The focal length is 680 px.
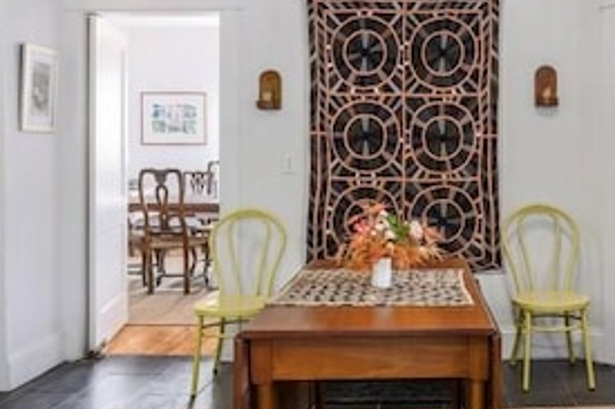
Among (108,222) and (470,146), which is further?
(108,222)

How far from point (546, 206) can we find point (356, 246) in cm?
170

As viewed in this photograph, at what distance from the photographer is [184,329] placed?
4.83 meters

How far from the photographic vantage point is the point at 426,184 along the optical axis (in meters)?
3.76

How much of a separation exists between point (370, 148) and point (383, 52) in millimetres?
542

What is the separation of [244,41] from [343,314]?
2.38 metres

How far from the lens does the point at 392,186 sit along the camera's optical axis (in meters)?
3.79

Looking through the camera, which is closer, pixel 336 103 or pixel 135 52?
pixel 336 103

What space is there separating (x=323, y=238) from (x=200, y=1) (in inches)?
59.2

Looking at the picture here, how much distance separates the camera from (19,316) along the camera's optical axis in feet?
12.6

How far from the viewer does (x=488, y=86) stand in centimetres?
365

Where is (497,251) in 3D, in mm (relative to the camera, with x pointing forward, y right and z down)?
(3722, 1079, 265)

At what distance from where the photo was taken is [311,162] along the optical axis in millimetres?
3881

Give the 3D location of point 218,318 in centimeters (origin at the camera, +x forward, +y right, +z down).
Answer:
(353, -41, 55)

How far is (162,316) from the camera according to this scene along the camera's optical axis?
5.22 meters

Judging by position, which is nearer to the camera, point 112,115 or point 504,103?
point 504,103

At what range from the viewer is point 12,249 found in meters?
3.78

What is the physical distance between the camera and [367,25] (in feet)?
12.3

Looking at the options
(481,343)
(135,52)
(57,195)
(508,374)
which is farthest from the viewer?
(135,52)

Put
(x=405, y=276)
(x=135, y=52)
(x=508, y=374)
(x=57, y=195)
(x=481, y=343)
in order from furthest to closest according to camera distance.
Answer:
(x=135, y=52)
(x=57, y=195)
(x=508, y=374)
(x=405, y=276)
(x=481, y=343)

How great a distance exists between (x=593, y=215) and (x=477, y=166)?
70 centimetres

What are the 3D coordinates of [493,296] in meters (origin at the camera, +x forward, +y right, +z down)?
(3.76, 1.06, 0.52)

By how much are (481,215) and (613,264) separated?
2.53 feet
